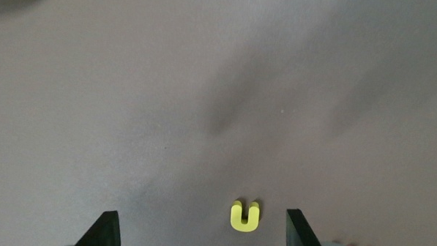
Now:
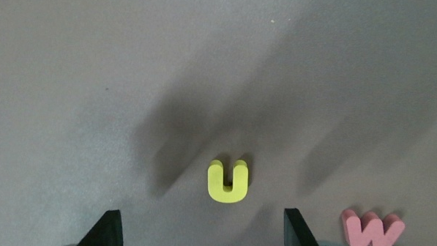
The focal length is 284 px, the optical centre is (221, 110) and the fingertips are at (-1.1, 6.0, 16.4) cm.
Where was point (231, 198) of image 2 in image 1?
[247, 228]
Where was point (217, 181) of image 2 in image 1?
[237, 216]
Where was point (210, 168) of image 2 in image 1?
[233, 207]
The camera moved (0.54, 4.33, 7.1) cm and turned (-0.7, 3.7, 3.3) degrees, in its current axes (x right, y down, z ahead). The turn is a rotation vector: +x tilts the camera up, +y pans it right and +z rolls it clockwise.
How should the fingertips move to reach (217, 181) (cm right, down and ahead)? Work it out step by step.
Match in image 1: (237, 216)
Lens distortion: small
With the camera's turn undone = (237, 216) rotated by (0.7, -3.7, -3.3) degrees = (225, 211)
Shift in y = 211 − 181 = 30 px
Pixels from centre = 211 − 110 = 101 px
Depth = (focal length × move down − pixels from centre × move ahead) ÷ shift = (284 × 4.33 − 101 × 7.1) ÷ 30 = (1229.72 − 717.1) ÷ 30 = 512.62 ÷ 30 = 17.1 cm
Right of the camera = (x − centre x) × depth ÷ focal length = (217 − 221) × 17.1 ÷ 284 = -0.2 cm
Down from the camera = (y − centre y) × depth ÷ focal length = (181 − 110) × 17.1 ÷ 284 = 4.3 cm
From the fingertips = (right, down, depth) − fingertips = (-0.2, 4.3, 17.1) − (-1.1, 6.0, 16.4) = (0.9, -1.7, 0.7) cm
Is that point where the fingertips would close? maybe
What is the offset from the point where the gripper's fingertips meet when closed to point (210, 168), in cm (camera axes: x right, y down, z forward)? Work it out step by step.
Match in image 1: (233, 207)
Lens distortion: small
With the camera's turn undone = (233, 207) rotated by (0.7, -3.7, -3.3) degrees = (220, 203)
Shift in y = 203 − 168 = 35 px
Pixels from centre = 203 − 110 = 93 px
Depth = (focal length × move down − pixels from centre × move ahead) ÷ shift = (284 × 4.33 − 93 × 7.1) ÷ 35 = (1229.72 − 660.3) ÷ 35 = 569.42 ÷ 35 = 16.3 cm
Right of the camera = (x − centre x) × depth ÷ focal length = (210 − 221) × 16.3 ÷ 284 = -0.6 cm
Down from the camera = (y − centre y) × depth ÷ focal length = (168 − 110) × 16.3 ÷ 284 = 3.3 cm
From the fingertips = (right, down, depth) − fingertips = (-0.6, 3.3, 16.3) − (-1.1, 6.0, 16.4) = (0.5, -2.7, -0.1) cm
Is that point where the fingertips would close? no
